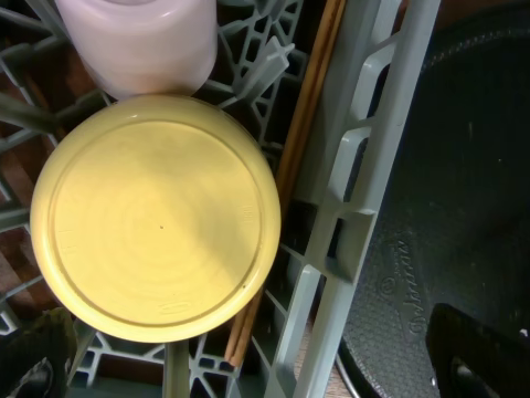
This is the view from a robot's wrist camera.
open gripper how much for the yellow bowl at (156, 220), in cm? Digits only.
9.5
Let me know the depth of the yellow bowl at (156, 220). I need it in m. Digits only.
0.138
